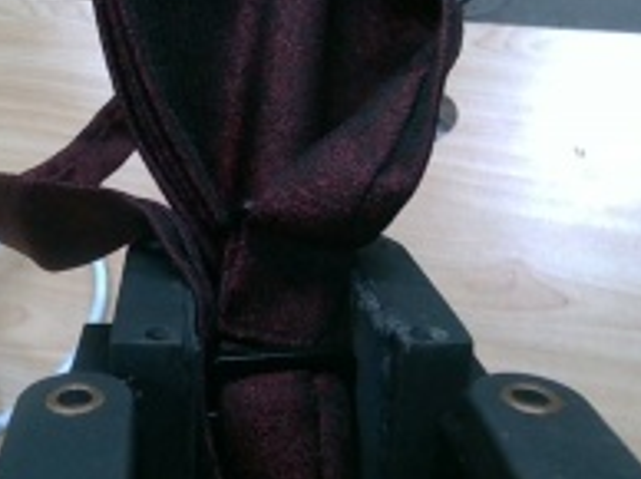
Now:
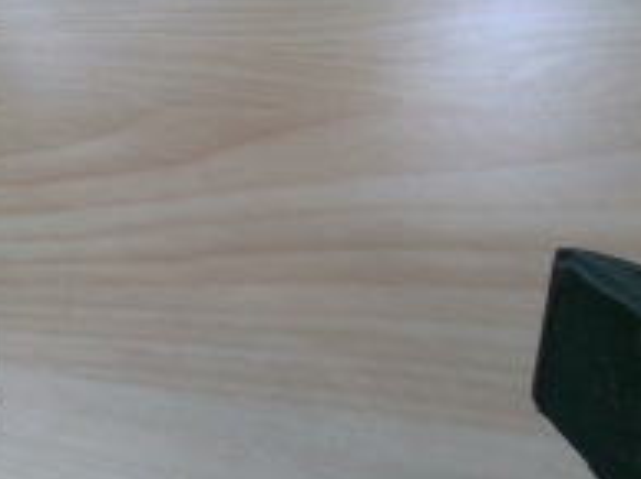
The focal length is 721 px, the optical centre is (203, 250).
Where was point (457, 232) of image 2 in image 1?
out of view
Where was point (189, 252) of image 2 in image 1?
out of view
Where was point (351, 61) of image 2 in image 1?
out of view
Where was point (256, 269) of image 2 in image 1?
out of view
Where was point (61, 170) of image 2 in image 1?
out of view
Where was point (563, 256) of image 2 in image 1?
on the gripper
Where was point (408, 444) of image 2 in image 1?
out of view
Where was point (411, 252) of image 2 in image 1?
out of view
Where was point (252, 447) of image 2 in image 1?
out of view
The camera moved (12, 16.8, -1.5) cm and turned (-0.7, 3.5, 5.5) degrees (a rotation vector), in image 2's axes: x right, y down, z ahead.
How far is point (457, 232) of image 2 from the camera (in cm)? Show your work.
Same point in image 1: out of view, so can't triangulate
Depth ≈ 15.8 cm
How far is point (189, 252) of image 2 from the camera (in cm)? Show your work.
Same point in image 1: out of view, so can't triangulate
Depth ≈ 16.9 cm
